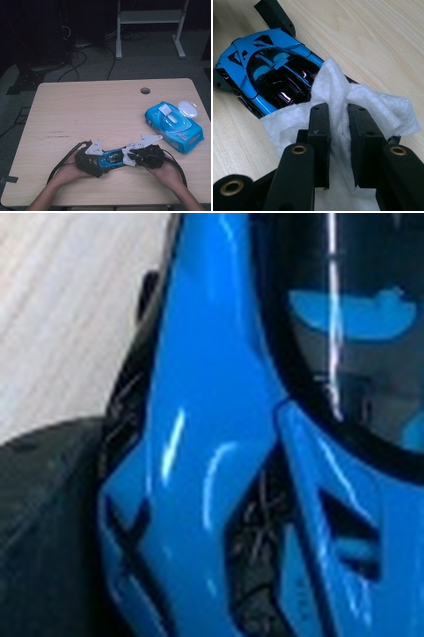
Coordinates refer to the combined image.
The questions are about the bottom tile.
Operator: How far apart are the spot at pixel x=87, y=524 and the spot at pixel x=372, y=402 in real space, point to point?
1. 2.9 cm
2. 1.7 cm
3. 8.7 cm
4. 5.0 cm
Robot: 1.
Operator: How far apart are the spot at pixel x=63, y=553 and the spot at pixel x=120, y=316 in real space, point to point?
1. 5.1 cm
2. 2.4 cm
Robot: 1.
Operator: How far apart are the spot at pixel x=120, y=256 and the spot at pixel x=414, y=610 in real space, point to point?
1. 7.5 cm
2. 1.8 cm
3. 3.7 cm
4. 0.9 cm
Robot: 1.
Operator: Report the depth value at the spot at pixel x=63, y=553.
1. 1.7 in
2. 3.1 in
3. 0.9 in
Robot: 2.
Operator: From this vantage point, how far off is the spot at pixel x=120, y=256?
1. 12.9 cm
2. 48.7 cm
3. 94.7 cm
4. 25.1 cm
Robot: 1.
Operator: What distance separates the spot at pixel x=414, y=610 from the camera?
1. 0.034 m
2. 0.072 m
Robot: 2.
